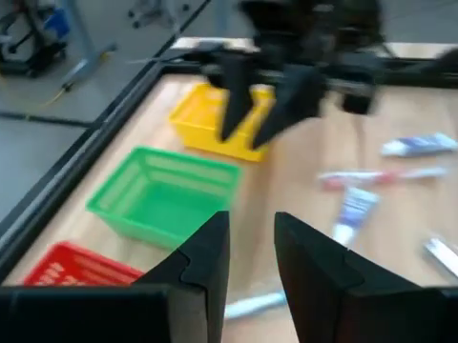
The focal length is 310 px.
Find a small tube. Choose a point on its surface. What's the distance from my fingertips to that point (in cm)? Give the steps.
Where the fingertips would meet: pixel (253, 228), depth ≈ 11.0 cm
Small tube: pixel (361, 199), depth ≈ 37.7 cm
Ahead = object depth - fingertip depth = 37.7 - 11.0 = 26.7 cm
Right of the fingertips ≈ 15.7 cm
Down from the fingertips ≈ 1.2 cm
Straight-line distance = sqrt(ahead^2 + right^2 + down^2) = sqrt(26.7^2 + 15.7^2 + 1.2^2) = 31.0 cm
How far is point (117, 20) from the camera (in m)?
3.52
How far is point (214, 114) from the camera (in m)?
0.53
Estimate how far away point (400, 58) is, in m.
0.59
